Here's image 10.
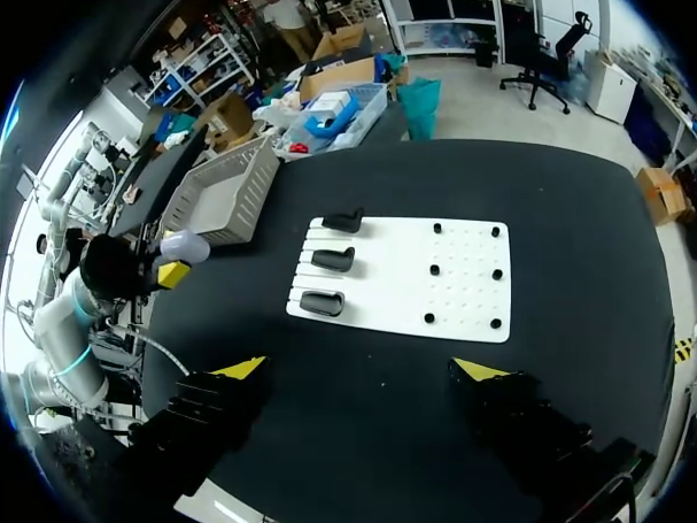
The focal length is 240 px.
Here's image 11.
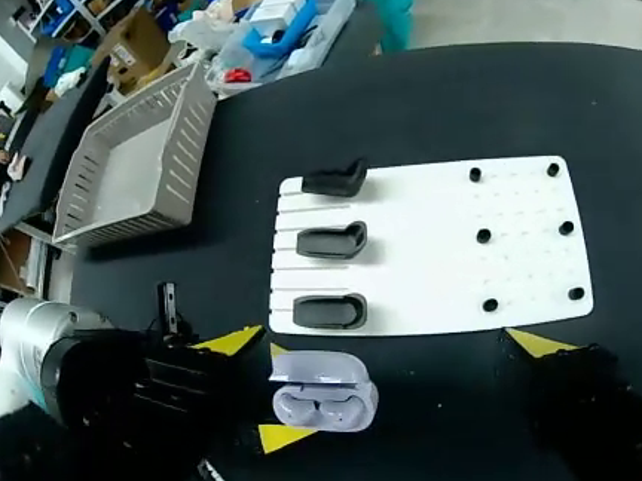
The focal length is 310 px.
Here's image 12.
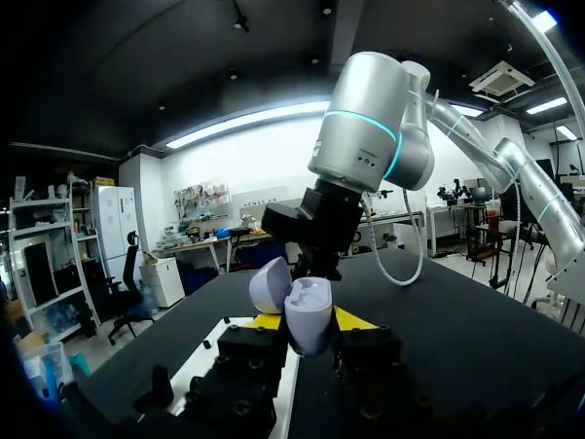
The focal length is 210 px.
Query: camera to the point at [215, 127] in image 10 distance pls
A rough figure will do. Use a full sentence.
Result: In camera coordinates, the point at [215, 127] in image 10 has a depth of 2102 millimetres.
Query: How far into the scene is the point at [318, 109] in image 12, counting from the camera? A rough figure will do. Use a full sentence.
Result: The z-distance from the camera to the point at [318, 109] in image 12 is 2758 millimetres.
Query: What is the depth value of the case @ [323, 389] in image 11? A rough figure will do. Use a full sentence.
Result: The camera is separated from the case @ [323, 389] in image 11 by 135 millimetres.
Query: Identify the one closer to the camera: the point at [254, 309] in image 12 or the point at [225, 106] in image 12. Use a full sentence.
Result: From the camera's viewpoint, the closer of the point at [254, 309] in image 12 and the point at [225, 106] in image 12 is the point at [254, 309] in image 12.
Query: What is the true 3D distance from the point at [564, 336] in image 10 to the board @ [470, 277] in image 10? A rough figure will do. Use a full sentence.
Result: Measured point to point, the point at [564, 336] in image 10 and the board @ [470, 277] in image 10 are 154 millimetres apart.
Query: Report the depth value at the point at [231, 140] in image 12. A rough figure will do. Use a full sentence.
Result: The distance from the camera to the point at [231, 140] in image 12 comes out to 3303 millimetres.
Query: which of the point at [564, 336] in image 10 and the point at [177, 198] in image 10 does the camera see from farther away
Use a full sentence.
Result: Of the point at [564, 336] in image 10 and the point at [177, 198] in image 10, the one with the larger depth is the point at [177, 198] in image 10.
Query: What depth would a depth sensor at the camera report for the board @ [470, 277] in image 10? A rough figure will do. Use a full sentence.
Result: The z-distance from the camera to the board @ [470, 277] in image 10 is 270 millimetres.
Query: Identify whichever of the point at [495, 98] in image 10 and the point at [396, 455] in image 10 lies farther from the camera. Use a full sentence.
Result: Given the point at [495, 98] in image 10 and the point at [396, 455] in image 10, the farther one from the lens is the point at [495, 98] in image 10.
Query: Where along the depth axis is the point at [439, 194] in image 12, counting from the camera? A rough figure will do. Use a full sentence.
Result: The point at [439, 194] in image 12 appears at a camera distance of 2454 millimetres.
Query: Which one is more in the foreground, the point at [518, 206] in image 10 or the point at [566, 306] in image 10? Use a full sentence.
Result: Comparing how far the point at [518, 206] in image 10 and the point at [566, 306] in image 10 are from the camera, the nearer is the point at [566, 306] in image 10.
